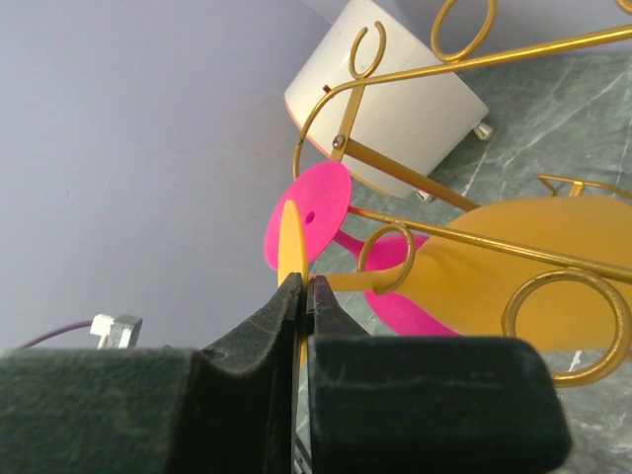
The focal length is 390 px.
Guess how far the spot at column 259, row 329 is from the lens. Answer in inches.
Maybe 3.6 inches.
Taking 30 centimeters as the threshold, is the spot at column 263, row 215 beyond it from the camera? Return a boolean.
true
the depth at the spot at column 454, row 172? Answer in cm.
59.6 centimeters.
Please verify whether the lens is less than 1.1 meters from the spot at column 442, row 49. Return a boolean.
true
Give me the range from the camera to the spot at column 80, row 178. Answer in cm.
Roughly 60.5 centimeters from the viewpoint.
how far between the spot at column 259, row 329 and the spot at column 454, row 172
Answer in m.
It's about 0.562 meters.
